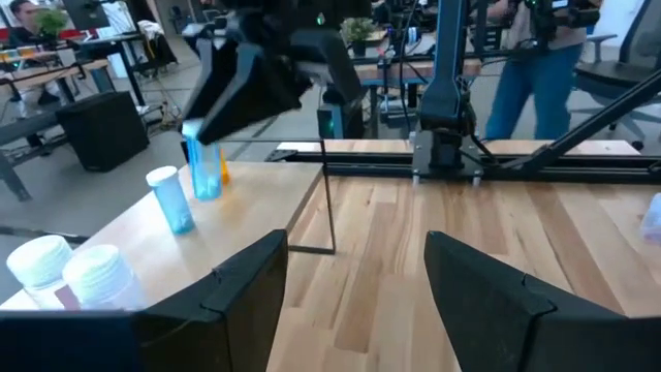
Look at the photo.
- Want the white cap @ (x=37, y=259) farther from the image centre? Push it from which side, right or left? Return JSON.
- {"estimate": "right"}
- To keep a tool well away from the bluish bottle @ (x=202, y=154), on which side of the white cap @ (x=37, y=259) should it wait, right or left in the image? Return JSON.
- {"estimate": "left"}
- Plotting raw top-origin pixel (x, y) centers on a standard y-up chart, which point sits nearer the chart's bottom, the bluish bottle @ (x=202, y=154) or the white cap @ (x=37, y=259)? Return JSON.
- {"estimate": "the bluish bottle"}
